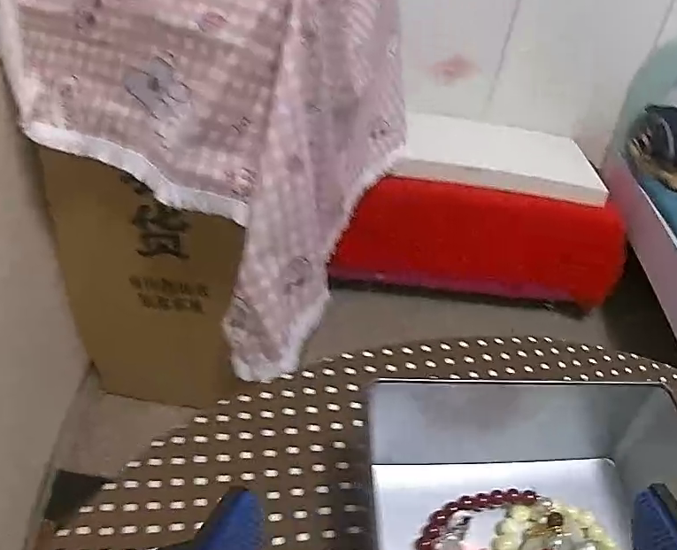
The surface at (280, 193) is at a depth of 0.69 metres.
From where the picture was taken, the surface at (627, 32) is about 1.23 metres away.
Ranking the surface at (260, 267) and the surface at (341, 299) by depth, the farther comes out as the surface at (341, 299).
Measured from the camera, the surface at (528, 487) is 0.25 metres away.
